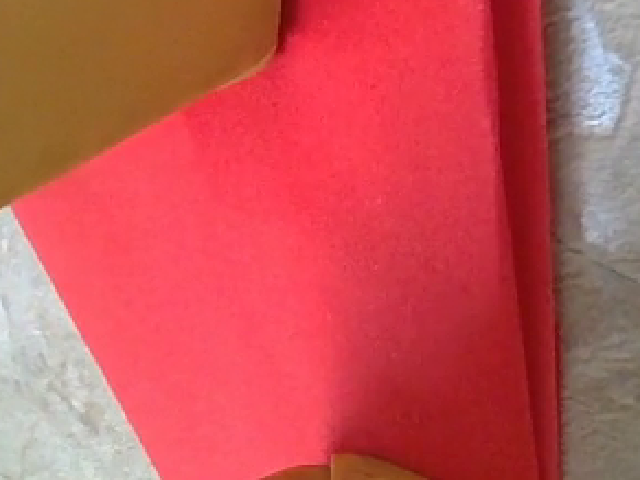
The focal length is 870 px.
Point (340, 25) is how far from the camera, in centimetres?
7.4 cm
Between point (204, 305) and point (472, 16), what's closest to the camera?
point (472, 16)
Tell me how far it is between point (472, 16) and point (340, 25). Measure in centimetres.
1.4 cm
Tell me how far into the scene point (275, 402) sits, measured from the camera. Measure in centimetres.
9.9 cm
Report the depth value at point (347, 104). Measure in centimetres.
7.6 cm
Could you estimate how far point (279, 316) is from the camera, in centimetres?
9.3 cm
